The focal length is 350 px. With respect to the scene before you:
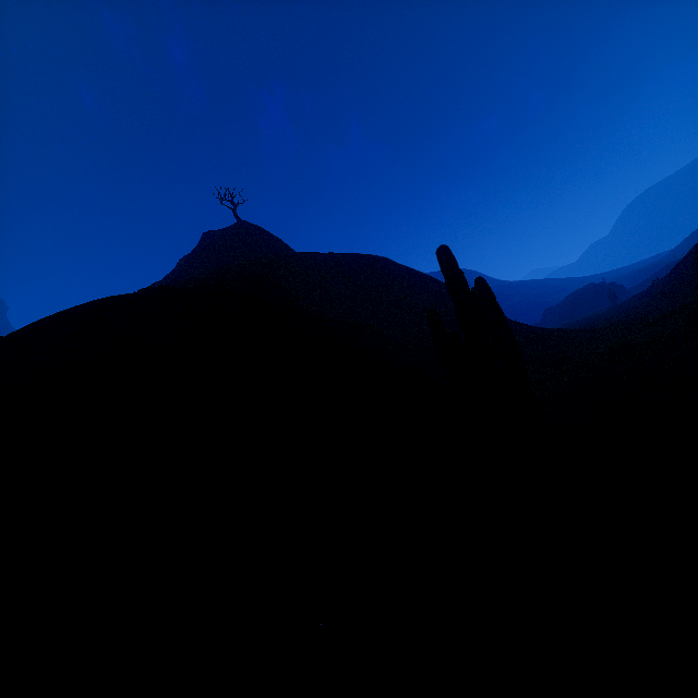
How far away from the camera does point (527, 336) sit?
19.6 metres

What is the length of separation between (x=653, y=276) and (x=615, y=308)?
136 feet

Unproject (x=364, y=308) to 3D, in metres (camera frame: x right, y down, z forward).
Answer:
(1.06, -2.74, 23.41)

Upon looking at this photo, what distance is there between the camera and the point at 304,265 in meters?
22.4

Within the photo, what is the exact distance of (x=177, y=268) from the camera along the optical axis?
31297 mm

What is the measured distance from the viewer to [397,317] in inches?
909

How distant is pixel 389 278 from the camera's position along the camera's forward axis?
84.9 ft

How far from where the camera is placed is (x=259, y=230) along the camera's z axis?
32.2m

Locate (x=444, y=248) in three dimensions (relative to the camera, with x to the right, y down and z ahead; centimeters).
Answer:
(196, -207, 715)

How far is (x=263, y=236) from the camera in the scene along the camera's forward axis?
3156 cm

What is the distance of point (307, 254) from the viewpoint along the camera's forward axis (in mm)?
24312

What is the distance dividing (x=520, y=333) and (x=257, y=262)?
16.6 metres

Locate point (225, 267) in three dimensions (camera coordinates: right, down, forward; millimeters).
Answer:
(-6905, -4533, 19469)

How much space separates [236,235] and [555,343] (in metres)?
26.0

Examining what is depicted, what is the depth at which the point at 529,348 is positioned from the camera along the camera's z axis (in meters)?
18.9

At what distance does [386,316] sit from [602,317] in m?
25.9
